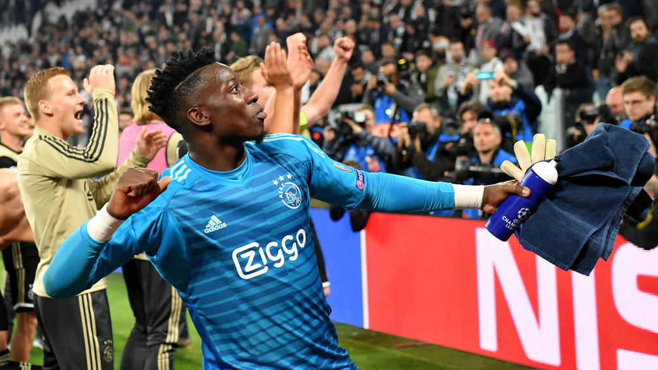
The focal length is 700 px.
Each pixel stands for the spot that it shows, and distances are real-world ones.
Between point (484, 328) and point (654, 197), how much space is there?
1444 millimetres

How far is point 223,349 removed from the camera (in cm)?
223

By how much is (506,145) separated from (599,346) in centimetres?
263

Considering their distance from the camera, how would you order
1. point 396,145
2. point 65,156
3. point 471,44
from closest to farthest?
1. point 65,156
2. point 396,145
3. point 471,44

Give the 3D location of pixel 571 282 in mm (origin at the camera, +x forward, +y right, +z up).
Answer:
(4074, 1412, -568)

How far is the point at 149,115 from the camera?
13.5 ft

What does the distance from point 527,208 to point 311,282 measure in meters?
0.76

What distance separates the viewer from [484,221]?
15.2 ft

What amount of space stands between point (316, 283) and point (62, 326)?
1654 millimetres

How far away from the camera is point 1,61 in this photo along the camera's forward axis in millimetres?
26678

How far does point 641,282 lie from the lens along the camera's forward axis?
3.71 m

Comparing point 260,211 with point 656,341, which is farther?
point 656,341

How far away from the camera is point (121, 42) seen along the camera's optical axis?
71.5 ft

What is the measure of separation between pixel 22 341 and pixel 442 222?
316 centimetres

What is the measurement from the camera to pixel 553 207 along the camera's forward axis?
7.69ft

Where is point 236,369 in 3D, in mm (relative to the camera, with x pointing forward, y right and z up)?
(2213, -293, -581)

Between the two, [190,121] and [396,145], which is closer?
[190,121]

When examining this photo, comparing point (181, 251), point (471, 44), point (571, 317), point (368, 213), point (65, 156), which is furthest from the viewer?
point (471, 44)

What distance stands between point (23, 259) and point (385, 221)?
265 cm

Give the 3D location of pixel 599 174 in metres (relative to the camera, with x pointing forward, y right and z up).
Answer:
(2.37, 0.91, 0.03)

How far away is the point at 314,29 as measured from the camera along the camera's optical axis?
1423cm

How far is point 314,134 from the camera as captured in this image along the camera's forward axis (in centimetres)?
839

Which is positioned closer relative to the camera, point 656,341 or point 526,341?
point 656,341
